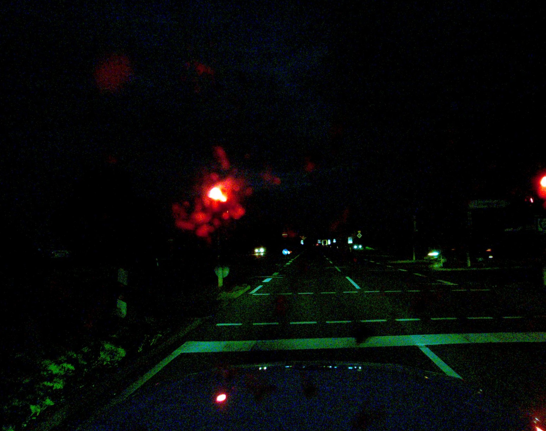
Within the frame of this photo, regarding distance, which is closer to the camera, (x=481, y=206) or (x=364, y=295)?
(x=364, y=295)

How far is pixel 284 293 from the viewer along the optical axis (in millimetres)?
9642

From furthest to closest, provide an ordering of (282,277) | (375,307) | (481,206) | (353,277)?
(481,206)
(282,277)
(353,277)
(375,307)

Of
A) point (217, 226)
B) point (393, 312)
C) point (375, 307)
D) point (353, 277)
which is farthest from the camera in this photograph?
point (353, 277)

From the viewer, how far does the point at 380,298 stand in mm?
8212

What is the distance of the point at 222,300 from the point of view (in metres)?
8.73

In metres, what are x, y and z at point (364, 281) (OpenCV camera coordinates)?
(3.70, 2.63, 12.14)

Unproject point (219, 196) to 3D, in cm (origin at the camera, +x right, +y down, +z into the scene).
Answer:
(-179, -60, 1089)

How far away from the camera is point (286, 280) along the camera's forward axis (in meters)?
13.3

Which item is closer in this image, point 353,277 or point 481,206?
point 353,277

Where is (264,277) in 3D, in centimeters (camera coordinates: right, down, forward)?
(-40, 299, 1512)

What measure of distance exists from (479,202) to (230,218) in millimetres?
14182

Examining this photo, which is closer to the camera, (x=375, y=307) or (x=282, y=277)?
(x=375, y=307)

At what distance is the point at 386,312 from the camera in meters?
6.47

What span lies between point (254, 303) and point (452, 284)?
7467 millimetres

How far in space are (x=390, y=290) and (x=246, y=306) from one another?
15.7 ft

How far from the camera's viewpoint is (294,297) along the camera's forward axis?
8.91 meters

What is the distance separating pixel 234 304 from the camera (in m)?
8.21

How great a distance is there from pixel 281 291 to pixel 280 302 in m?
2.05

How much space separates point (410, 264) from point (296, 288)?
43.8 ft

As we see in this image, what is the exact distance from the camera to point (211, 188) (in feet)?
36.1

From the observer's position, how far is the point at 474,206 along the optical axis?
16.6 meters

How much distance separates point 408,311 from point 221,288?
6202mm
